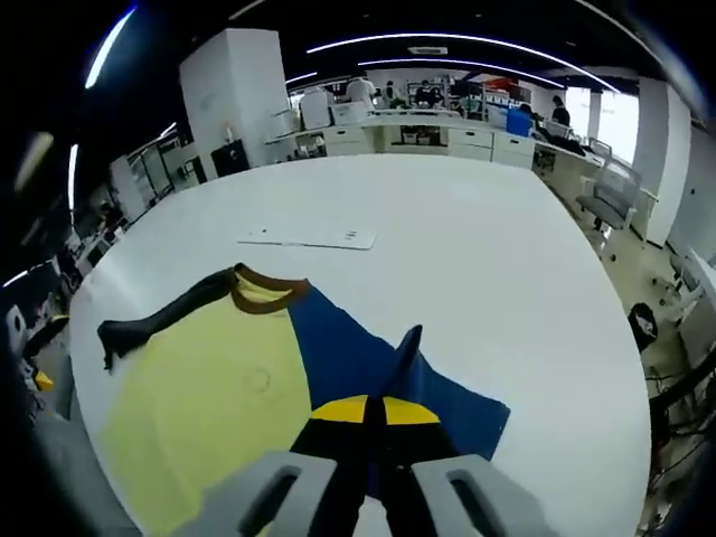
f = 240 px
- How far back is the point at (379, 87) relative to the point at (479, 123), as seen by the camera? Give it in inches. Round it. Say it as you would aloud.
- eighty-eight inches
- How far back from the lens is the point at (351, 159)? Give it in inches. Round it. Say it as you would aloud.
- thirty-one inches
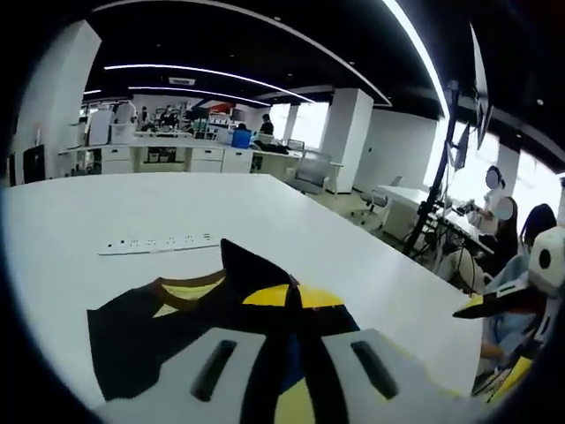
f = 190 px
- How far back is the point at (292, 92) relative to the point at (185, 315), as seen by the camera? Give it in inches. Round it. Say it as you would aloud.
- one hundred ninety-one inches
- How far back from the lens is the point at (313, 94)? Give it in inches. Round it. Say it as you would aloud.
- two hundred inches
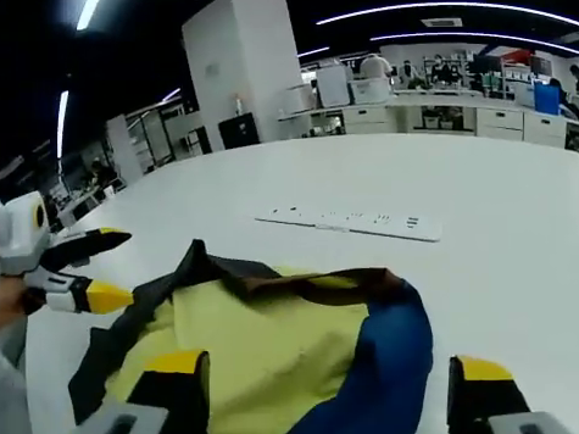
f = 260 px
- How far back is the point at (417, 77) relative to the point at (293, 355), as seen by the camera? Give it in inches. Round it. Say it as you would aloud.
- one hundred forty-four inches
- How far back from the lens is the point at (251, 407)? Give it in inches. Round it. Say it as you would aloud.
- six inches
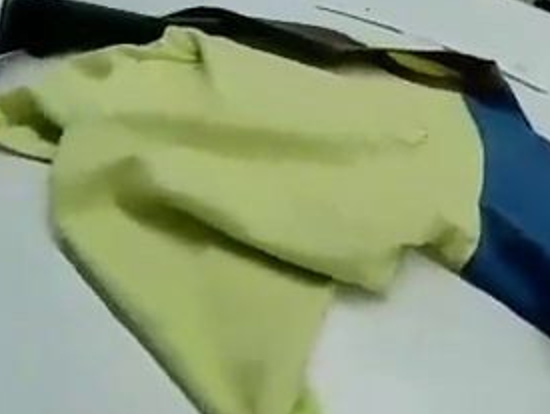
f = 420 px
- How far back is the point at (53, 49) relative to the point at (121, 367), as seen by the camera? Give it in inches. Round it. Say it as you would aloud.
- nine inches
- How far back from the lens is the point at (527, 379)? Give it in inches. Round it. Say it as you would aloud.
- five inches
